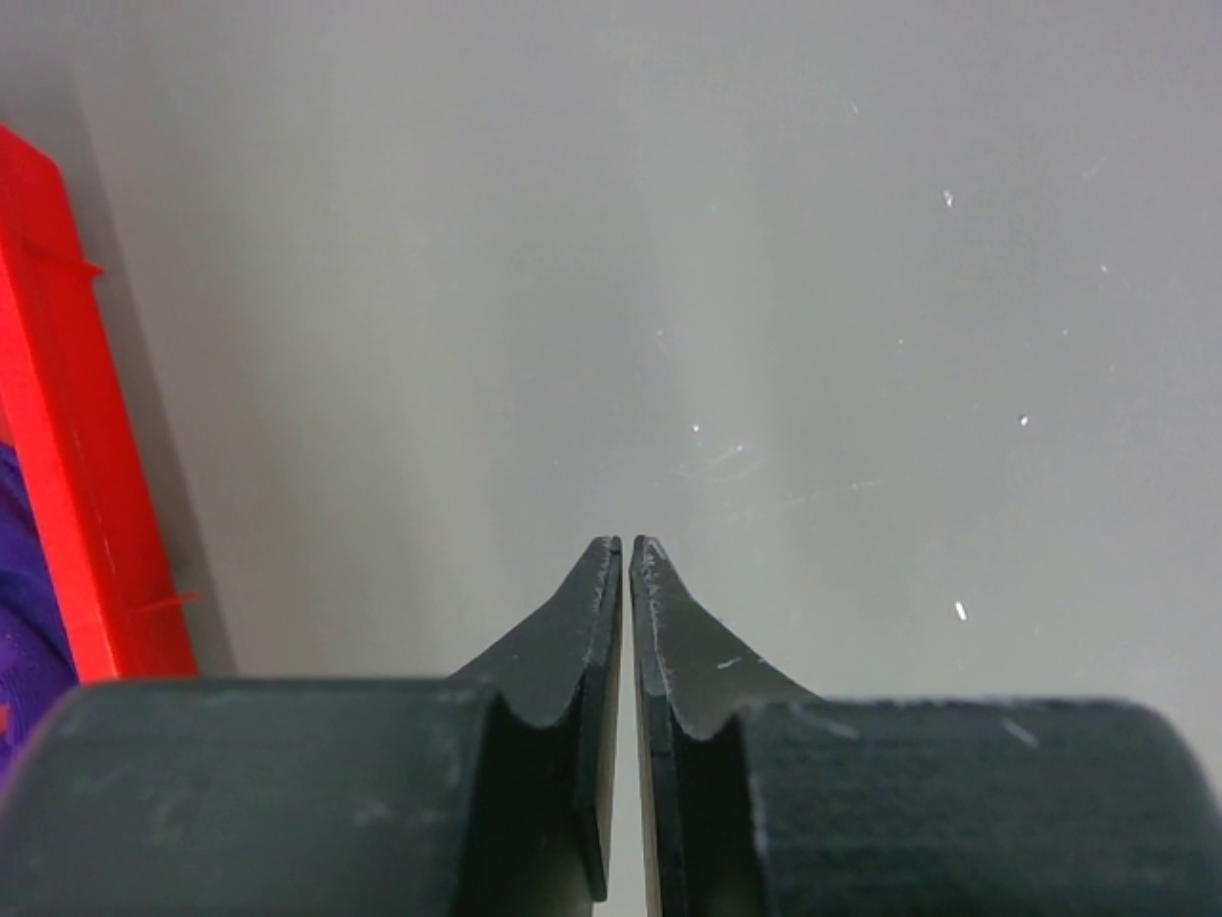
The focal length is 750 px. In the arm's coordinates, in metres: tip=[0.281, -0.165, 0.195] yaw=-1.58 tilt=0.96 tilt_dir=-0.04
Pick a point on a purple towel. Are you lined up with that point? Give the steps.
Purple towel: pixel (35, 660)
Where the gripper would land if lowered straight down: (612, 538)
Offset right in the image ≈ -0.213 m
Offset up in the image ≈ -0.043 m
Image right, in the arm's axes = (cos(yaw), sin(yaw)) = (cos(-1.58), sin(-1.58)) = (-0.009, -1.000)
Image up, in the arm's axes = (-sin(yaw), cos(yaw)) = (1.000, -0.009)
Move = offset right × image right + offset up × image up = -0.213 × (-0.009, -1.000) + (-0.043) × (1.000, -0.009) = (-0.041, 0.213) m
Target = tip + move = (0.281, -0.165) + (-0.041, 0.213) = (0.240, 0.048) m
Distance to move = √((-0.041)² + 0.213²) = 0.217 m
Lined up (within 0.02 m)? 0.217 ≥ 0.02, so no
